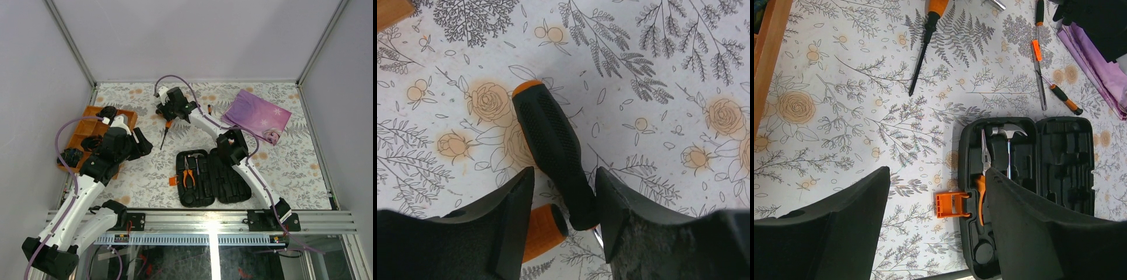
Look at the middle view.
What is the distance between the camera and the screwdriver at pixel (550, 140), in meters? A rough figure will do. 0.13 meters.
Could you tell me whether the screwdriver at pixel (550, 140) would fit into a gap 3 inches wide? yes
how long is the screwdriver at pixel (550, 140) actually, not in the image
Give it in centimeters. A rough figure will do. I'd say 10 centimeters.
